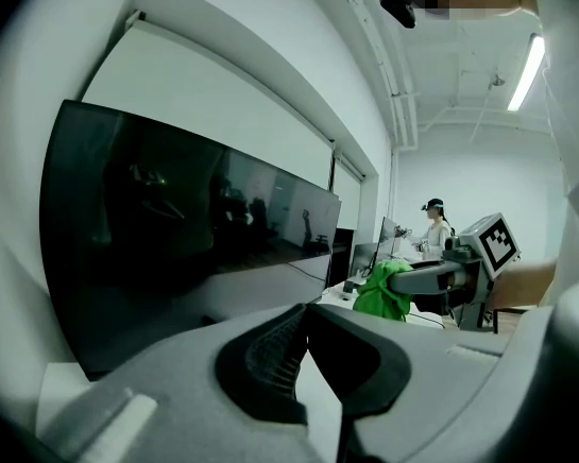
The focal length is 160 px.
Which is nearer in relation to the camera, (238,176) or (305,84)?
(238,176)

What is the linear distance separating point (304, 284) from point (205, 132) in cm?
59.9

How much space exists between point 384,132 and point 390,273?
2545mm

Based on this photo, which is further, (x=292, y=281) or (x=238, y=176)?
(x=292, y=281)

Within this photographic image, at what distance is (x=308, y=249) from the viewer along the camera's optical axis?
422 mm

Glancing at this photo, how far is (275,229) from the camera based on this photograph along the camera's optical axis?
12.72 inches

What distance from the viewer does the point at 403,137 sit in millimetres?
2097

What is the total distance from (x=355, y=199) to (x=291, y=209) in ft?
4.88

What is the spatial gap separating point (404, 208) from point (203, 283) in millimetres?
3122

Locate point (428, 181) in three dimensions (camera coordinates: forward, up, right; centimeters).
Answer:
(215.2, 89.1, 243.8)

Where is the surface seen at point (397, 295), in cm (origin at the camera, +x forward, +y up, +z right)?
(18.1, -8.9, 14.5)

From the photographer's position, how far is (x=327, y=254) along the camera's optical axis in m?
0.51

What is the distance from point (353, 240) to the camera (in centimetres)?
177.2

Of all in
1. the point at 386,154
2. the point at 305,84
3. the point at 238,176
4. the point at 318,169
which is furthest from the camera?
the point at 386,154

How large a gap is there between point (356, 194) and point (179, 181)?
1733mm

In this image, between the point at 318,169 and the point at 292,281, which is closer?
the point at 292,281

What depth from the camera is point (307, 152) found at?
90.0cm

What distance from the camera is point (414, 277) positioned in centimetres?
16.4

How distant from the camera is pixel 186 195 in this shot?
0.634 ft

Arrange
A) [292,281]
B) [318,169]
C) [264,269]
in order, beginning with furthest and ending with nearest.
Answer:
[318,169], [292,281], [264,269]

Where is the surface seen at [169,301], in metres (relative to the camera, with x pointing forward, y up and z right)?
(0.195, -0.099, -0.172)

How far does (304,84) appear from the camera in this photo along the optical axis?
0.60 meters

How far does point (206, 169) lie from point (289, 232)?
209mm
